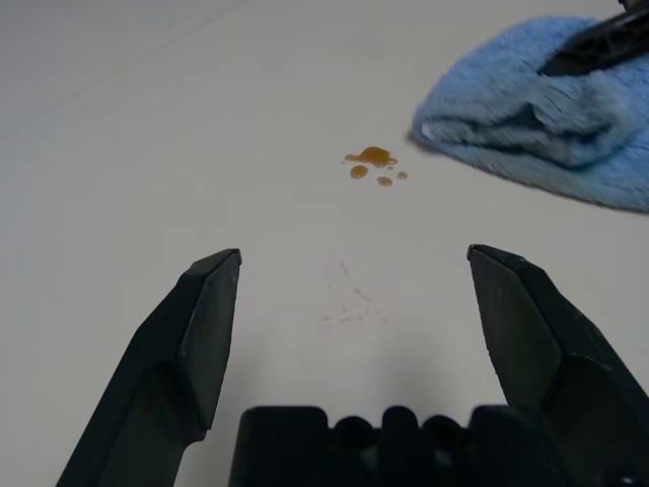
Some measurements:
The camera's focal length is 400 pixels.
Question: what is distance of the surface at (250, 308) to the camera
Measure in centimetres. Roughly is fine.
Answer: 21 centimetres.

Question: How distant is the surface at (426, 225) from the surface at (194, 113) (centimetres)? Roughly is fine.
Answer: approx 25 centimetres

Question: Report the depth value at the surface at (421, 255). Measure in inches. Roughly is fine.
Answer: I'd estimate 9 inches.

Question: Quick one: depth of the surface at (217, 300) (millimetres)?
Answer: Its depth is about 101 millimetres.

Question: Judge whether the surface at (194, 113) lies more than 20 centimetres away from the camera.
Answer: yes

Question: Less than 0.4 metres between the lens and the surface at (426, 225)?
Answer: yes

